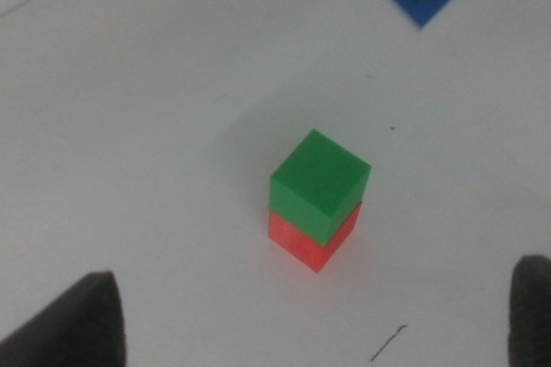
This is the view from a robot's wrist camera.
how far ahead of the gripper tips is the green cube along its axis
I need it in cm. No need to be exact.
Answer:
Approx. 29 cm.
